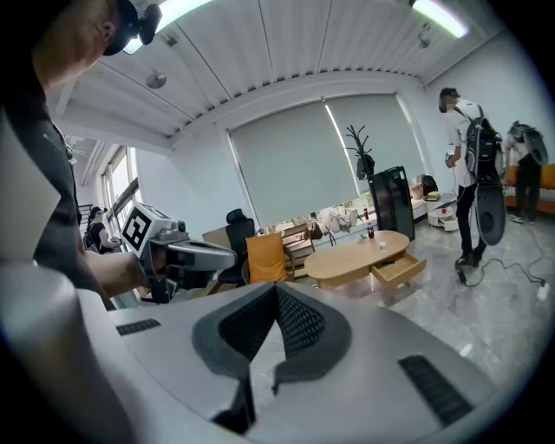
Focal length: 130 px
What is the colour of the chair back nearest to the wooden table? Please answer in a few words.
Orange
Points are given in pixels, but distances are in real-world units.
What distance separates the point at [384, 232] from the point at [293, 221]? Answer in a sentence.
The Euclidean distance from the point at [384, 232] to the point at [293, 221] measures 4.5ft.
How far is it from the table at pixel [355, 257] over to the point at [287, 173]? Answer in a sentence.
The table at pixel [355, 257] and the point at [287, 173] are 5.1ft apart.
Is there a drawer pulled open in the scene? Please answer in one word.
Yes
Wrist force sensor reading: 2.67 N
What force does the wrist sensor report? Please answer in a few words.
2.67 N
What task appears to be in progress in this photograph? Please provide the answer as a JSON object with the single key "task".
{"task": "people operating or demonstrating hand-held gripper devices in a room"}
